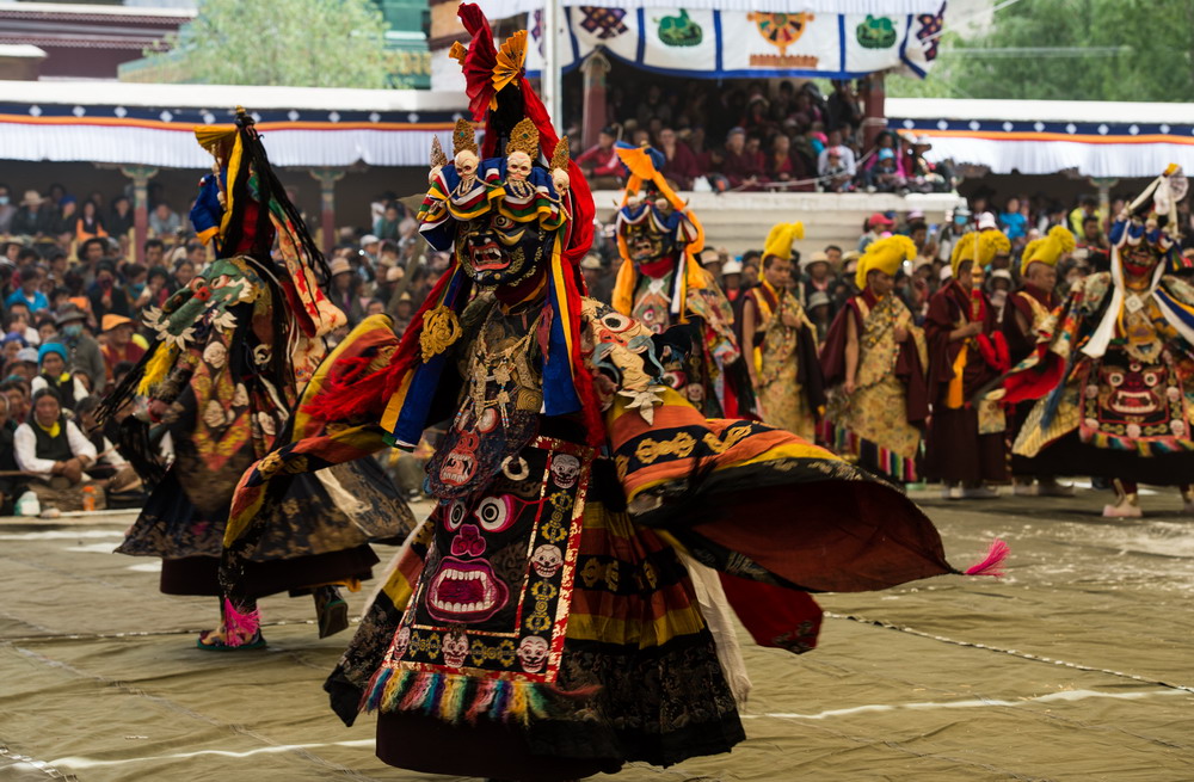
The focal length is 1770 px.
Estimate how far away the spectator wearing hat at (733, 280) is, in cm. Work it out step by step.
Opposite edges: (730, 259), (733, 302)
Physical size ≈ 36.8 cm
Apparent size = √((733 - 730)² + (302 - 259)²) = 43 px
Distance = focal length × physical size / apparent size = 1770 × 36.8 / 43 = 1514.8 cm
